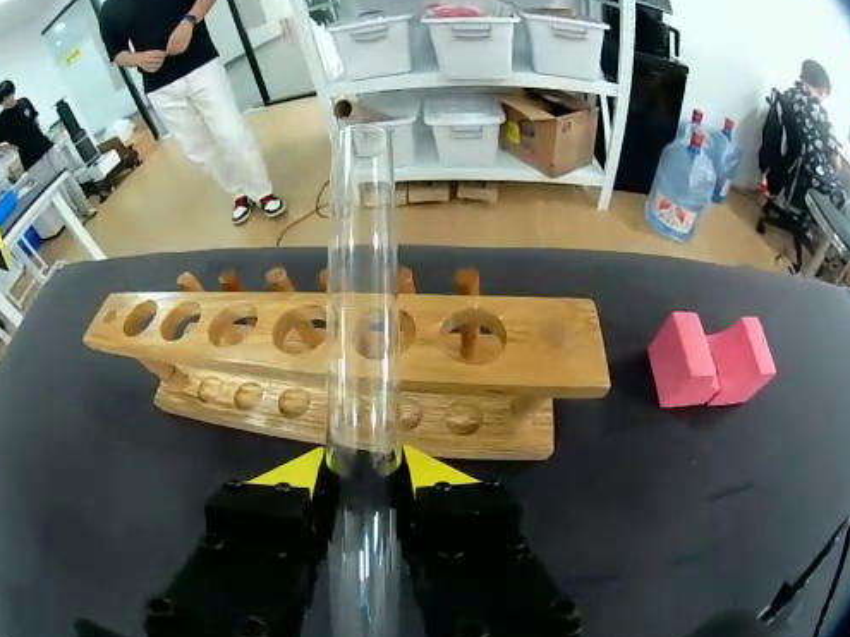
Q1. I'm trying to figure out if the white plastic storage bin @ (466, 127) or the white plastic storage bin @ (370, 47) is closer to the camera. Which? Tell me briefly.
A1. That would be the white plastic storage bin @ (370, 47).

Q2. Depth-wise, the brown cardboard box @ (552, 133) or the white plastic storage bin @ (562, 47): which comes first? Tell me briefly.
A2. The white plastic storage bin is the nearer one.

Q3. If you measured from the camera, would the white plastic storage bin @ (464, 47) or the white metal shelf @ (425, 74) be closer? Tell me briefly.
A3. The white plastic storage bin is closest.

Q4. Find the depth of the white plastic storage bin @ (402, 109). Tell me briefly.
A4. The white plastic storage bin @ (402, 109) sits about 1323 mm away.

